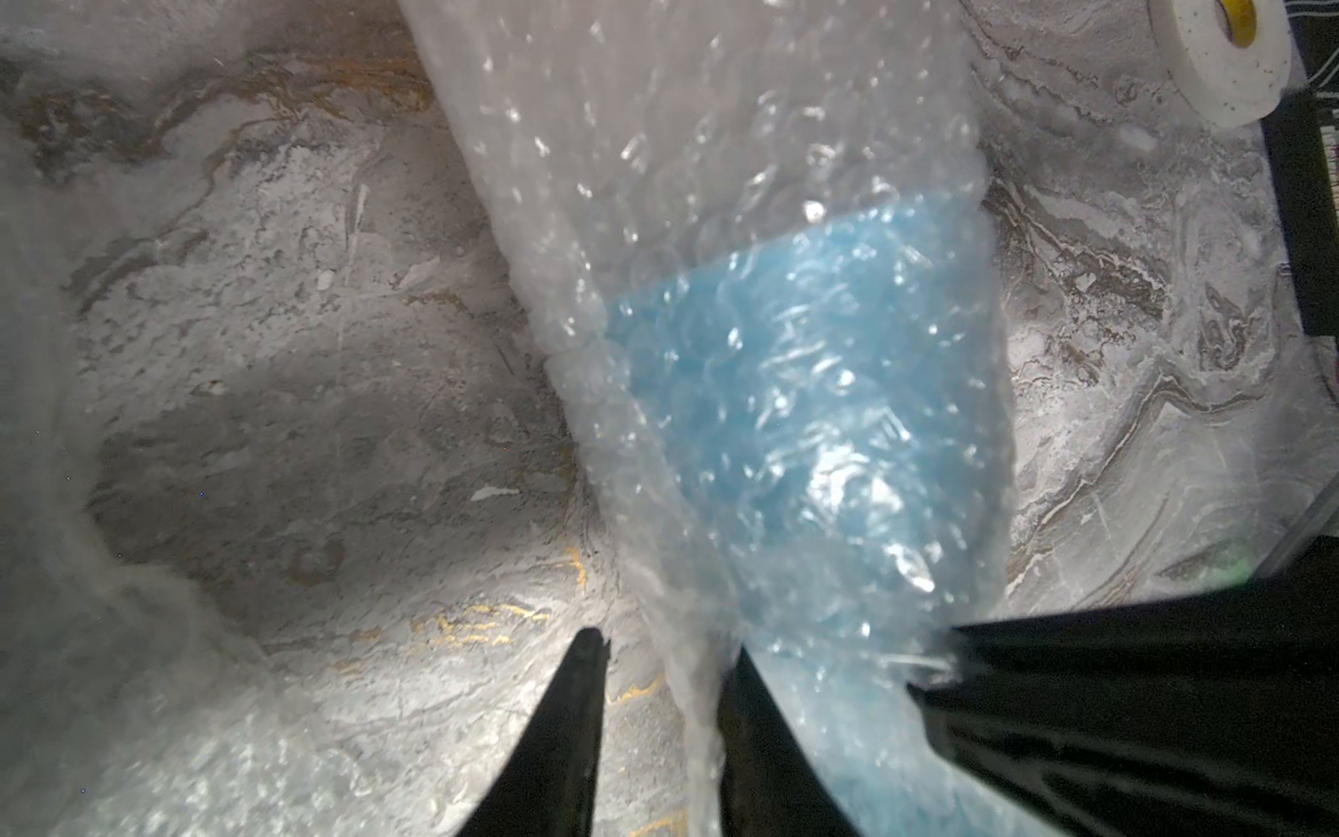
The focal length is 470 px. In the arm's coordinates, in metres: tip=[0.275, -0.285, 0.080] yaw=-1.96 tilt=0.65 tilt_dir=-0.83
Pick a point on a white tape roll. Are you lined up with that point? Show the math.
White tape roll: pixel (1215, 74)
Where the gripper would land if lowered vertically: (600, 580)
Gap right in the picture: about 0.365 m
Gap up in the picture: about 0.250 m
Picture right, in the arm's axes = (cos(yaw), sin(yaw)) = (cos(-1.96), sin(-1.96)) = (-0.379, -0.925)
Picture up, in the arm's axes = (-sin(yaw), cos(yaw)) = (0.925, -0.379)
Move = gap right * picture right + gap up * picture up = 0.365 * (-0.379, -0.925) + 0.250 * (0.925, -0.379) = (0.093, -0.432) m
Goal = tip + move = (0.275, -0.285) + (0.093, -0.432) = (0.368, -0.717) m
Distance to move = sqrt(0.093^2 + (-0.432)^2) = 0.442 m
Lined up (within 0.02 m)? 0.442 >= 0.02, so no
